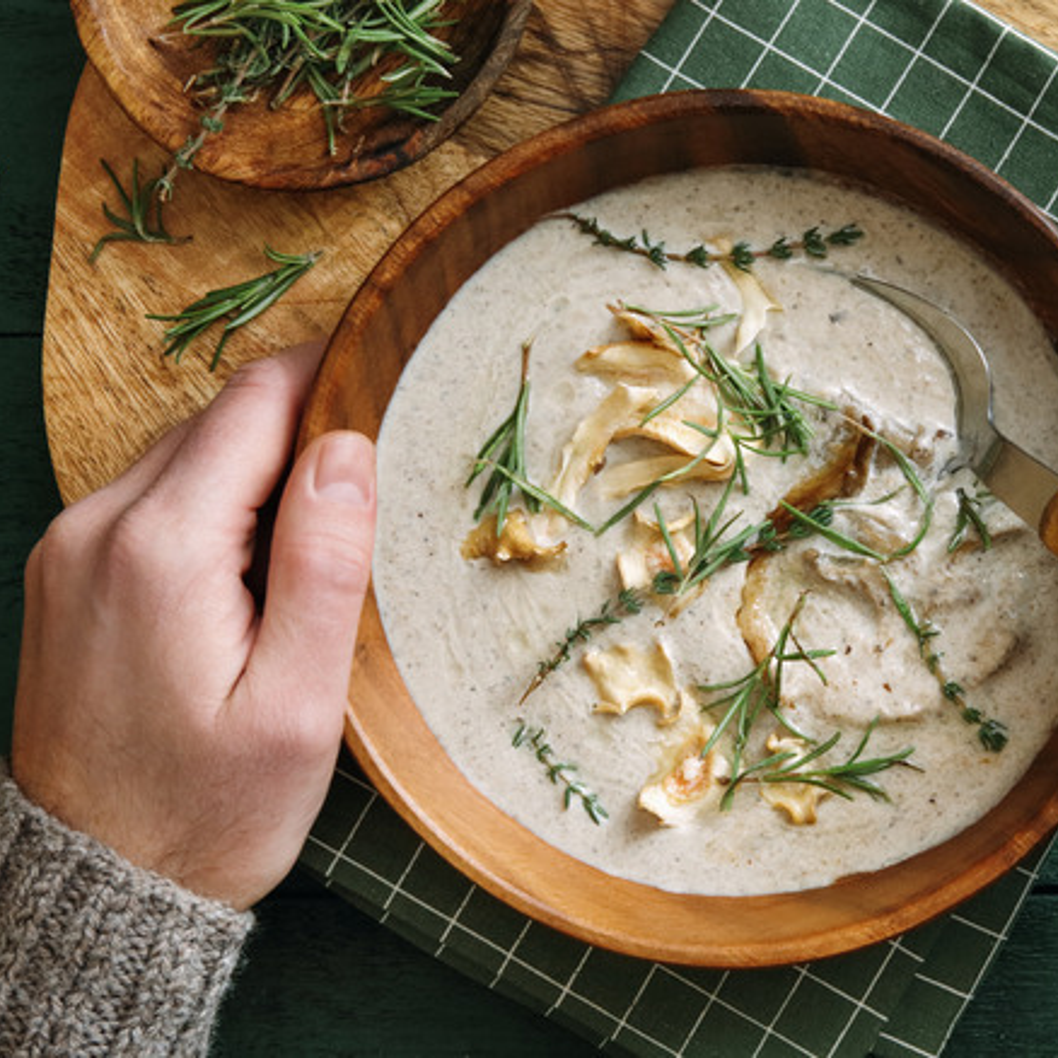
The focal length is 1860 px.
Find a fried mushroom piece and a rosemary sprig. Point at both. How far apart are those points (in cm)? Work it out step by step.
Fried mushroom piece: pixel (684, 776), depth ≈ 50.7 cm
Rosemary sprig: pixel (679, 571), depth ≈ 49.8 cm
Offset across the image ≈ 5.6 cm
Depth offset = 50.7 - 49.8 = 0.9 cm
Distance = sqrt(offset across the image^2 + depth offset^2) = sqrt(5.6^2 + 0.9^2) = 5.7 cm
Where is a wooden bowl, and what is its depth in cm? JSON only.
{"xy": [564, 187], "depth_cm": 50.1}
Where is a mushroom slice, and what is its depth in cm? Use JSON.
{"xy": [653, 428], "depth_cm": 49.8}
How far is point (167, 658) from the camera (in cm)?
47.7
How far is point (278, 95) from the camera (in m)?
0.53
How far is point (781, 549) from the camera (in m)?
0.51
